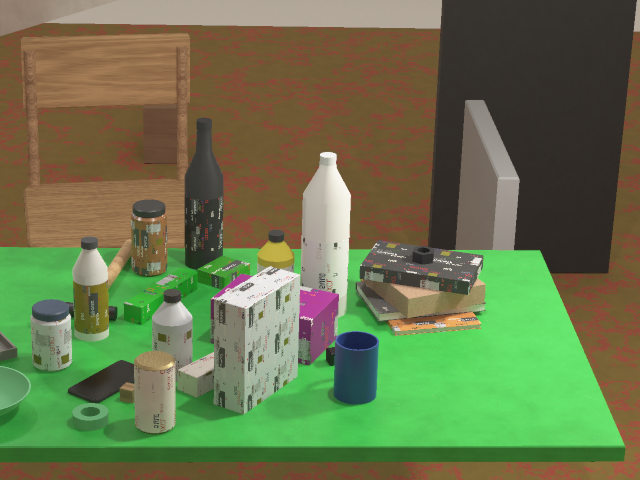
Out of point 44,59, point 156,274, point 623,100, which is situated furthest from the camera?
point 623,100

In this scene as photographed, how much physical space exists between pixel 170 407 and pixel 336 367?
29.9cm

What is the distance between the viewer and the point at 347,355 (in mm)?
2803

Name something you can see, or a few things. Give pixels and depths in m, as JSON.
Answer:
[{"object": "block", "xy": [127, 393], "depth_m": 2.811}]

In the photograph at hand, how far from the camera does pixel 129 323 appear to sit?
3.096 metres

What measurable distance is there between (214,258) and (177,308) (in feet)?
1.562

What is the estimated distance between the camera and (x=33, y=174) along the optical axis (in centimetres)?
428.0

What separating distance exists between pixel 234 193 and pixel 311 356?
263.8cm

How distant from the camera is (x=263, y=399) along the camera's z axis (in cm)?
283.5

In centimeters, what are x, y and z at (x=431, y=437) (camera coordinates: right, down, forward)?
(18.2, 32.2, 273.9)

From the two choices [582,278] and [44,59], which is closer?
[44,59]

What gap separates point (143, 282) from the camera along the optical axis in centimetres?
326.5

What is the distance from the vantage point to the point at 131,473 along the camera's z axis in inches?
153.61

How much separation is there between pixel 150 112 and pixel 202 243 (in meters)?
2.477

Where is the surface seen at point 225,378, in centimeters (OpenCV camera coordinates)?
(-15.7, 23.0, 278.6)

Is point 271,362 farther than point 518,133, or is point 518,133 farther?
point 518,133

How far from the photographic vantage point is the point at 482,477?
3.931m

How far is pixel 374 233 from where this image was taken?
5277 millimetres
